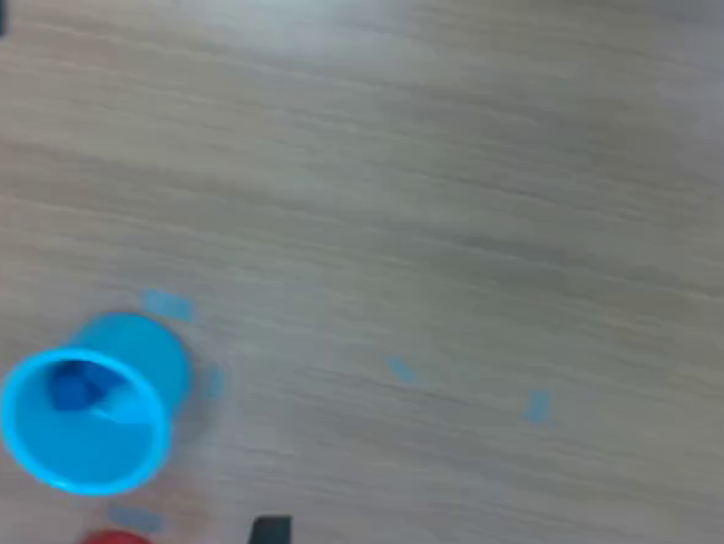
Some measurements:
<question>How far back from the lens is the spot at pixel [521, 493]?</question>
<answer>519 millimetres</answer>
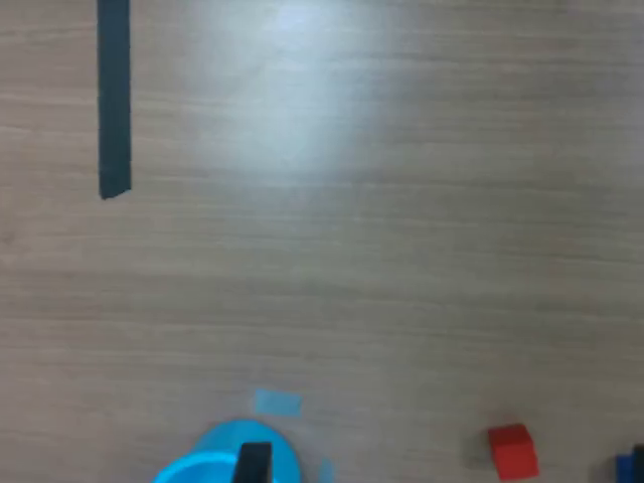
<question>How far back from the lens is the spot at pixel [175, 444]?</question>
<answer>455 millimetres</answer>
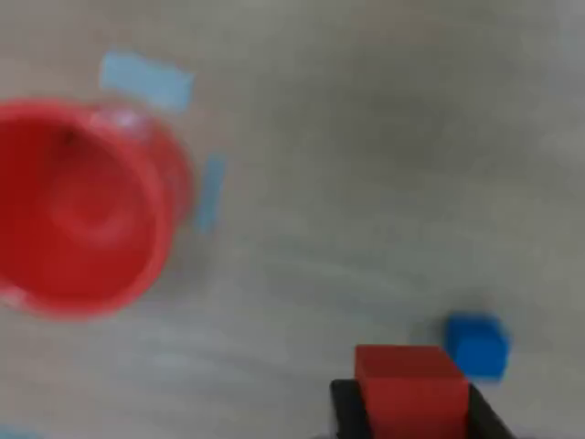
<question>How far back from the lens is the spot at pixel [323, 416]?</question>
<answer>333 millimetres</answer>
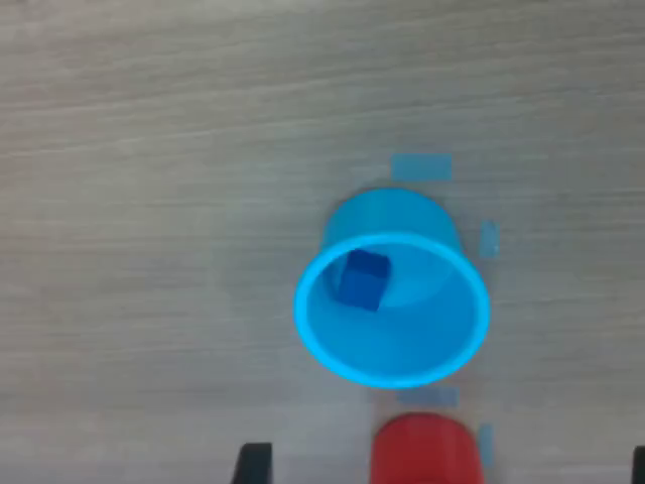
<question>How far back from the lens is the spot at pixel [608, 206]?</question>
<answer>352 millimetres</answer>
